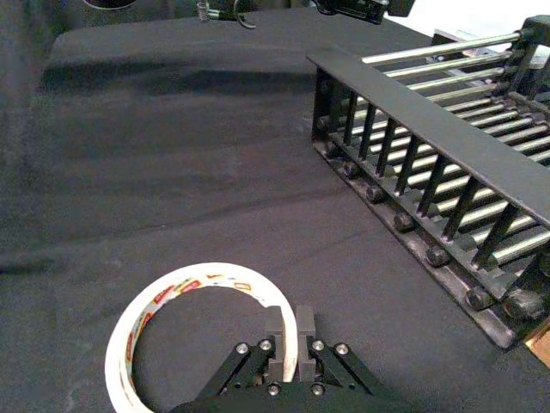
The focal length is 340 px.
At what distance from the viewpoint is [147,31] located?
635 mm

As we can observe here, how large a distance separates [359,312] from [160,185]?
189 mm

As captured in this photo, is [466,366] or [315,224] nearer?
[466,366]

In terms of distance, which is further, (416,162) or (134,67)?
(134,67)

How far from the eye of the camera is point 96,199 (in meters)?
0.272

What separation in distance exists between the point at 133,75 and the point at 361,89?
38.3cm

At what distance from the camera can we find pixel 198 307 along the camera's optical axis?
0.195 m

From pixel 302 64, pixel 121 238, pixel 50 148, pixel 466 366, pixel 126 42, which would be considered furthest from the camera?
pixel 126 42

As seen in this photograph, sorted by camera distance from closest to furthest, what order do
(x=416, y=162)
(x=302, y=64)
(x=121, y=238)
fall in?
(x=121, y=238)
(x=416, y=162)
(x=302, y=64)

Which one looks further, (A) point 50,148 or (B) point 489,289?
(A) point 50,148

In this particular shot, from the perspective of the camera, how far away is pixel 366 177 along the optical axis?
268 millimetres

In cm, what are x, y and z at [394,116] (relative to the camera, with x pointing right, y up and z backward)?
(6.3, 5.1, -18.0)

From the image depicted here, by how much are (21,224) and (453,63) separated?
0.389 meters

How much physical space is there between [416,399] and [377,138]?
0.702 feet

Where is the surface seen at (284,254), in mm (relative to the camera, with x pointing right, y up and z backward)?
(5, -28, -223)

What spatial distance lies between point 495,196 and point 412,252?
0.090m

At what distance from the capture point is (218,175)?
289 mm

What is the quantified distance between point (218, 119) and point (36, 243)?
207mm

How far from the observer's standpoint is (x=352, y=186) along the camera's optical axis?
10.59 inches

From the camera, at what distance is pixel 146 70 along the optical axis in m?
0.482

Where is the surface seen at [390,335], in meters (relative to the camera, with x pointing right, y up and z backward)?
(0.060, -0.066, -0.179)

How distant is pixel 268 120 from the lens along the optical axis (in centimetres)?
36.0

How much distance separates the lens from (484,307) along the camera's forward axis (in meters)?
0.177
